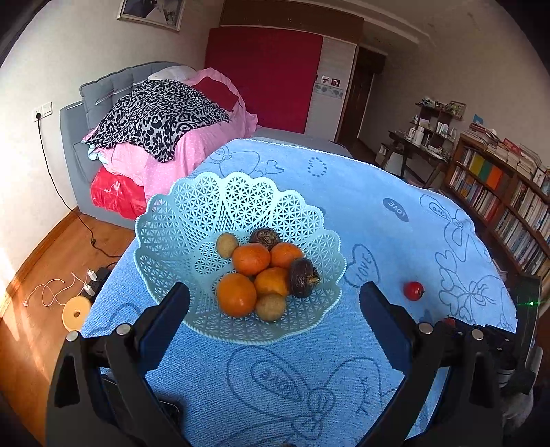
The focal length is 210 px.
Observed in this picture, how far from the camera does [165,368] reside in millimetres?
130

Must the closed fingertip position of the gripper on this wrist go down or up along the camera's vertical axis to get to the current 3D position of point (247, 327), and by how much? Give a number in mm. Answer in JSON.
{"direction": "down", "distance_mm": 51}

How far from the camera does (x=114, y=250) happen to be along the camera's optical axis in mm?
1052

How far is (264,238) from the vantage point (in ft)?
0.821

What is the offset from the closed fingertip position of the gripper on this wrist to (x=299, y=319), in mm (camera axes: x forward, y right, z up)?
(40, 23, -48)

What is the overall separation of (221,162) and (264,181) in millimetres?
175

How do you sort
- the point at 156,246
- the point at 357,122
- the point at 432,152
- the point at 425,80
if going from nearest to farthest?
the point at 156,246, the point at 432,152, the point at 425,80, the point at 357,122

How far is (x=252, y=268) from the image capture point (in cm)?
20.7

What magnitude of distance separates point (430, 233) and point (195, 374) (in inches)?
19.23

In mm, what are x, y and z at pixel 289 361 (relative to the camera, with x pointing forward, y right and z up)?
(165, 16, -125)

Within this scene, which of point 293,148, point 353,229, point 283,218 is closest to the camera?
point 283,218

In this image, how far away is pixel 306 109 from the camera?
9.777ft

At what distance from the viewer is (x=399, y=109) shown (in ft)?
9.703

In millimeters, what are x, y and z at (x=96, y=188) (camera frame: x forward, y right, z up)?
(1036, -1186, 245)

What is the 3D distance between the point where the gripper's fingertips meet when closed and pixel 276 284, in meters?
0.067

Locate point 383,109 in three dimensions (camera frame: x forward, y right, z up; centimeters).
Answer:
(361.1, 238.2, 248.1)

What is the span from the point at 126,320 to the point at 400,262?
376 millimetres

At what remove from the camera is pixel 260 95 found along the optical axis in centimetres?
288.0

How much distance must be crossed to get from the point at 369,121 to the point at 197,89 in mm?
4331

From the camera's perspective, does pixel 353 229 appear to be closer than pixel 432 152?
Yes

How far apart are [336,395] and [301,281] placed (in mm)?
118

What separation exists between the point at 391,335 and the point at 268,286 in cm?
13.4

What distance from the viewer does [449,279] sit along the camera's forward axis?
274 millimetres

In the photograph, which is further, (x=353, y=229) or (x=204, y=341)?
(x=353, y=229)

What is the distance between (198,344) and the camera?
15.9 centimetres

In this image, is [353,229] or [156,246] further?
[353,229]

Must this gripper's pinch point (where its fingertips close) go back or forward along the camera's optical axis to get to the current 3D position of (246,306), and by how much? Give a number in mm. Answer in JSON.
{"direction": "forward", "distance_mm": 43}
